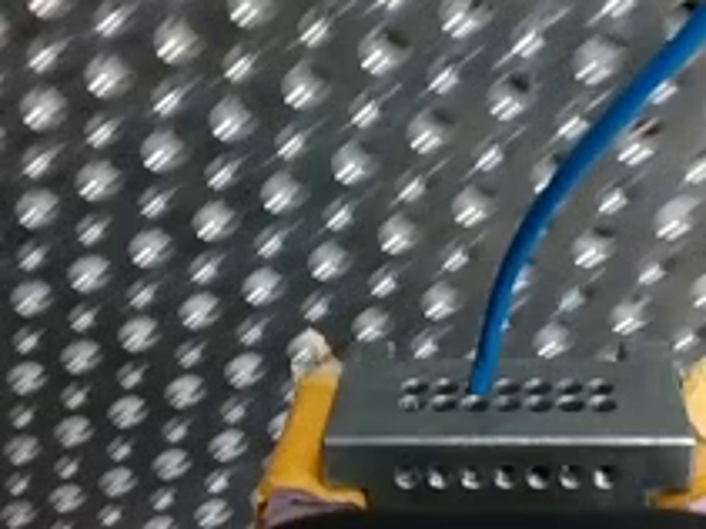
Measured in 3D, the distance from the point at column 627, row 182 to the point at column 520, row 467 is 5 in.
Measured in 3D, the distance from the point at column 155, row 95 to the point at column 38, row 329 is 3 in.
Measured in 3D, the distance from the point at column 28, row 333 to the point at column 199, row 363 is 2 in.
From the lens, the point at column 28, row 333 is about 11 in away.
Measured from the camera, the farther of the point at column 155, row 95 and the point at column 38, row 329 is the point at column 38, row 329.
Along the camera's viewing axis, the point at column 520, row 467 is 4 in out.
